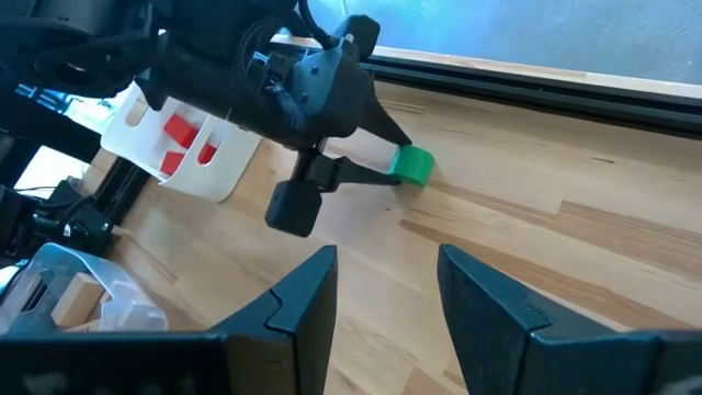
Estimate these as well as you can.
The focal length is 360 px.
(1) Determine whether the small green round block at (412, 164) is narrower than 9cm. Answer yes or no.
Solution: Yes
(2) what depth is the red block at (181, 131) at
Use a full sentence.
Solution: The camera depth at the red block at (181, 131) is 48.9cm.
(3) If I drew a straight line from the small green round block at (412, 164) to the red block at (181, 131), how long would it be? Use a full sentence.
Solution: As the crow flies, the small green round block at (412, 164) to the red block at (181, 131) is 34.2cm.
